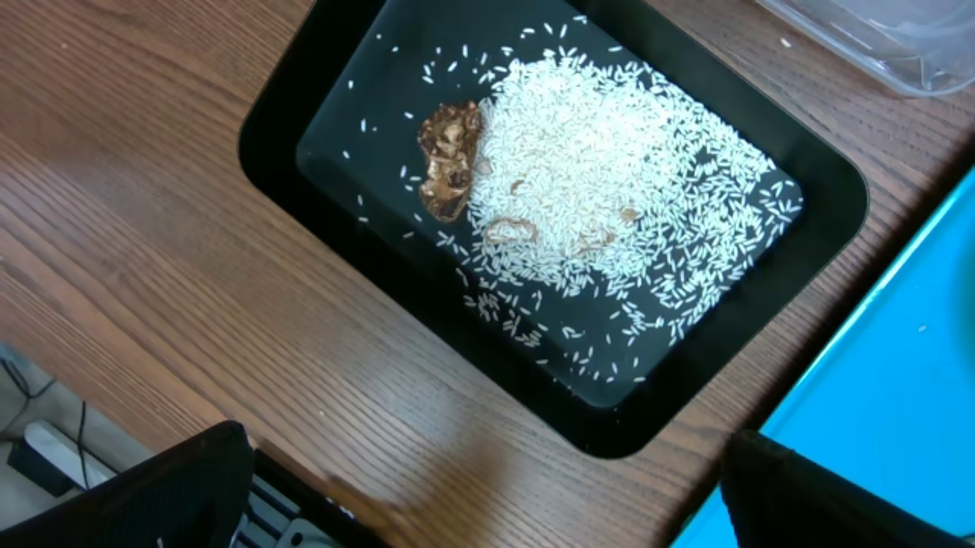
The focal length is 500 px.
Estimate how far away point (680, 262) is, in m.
0.268
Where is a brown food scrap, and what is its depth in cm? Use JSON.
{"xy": [451, 128], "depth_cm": 25.3}
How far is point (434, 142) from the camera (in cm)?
25.4
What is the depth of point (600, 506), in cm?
30.8
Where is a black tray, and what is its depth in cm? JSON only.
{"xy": [607, 416], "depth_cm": 28.9}
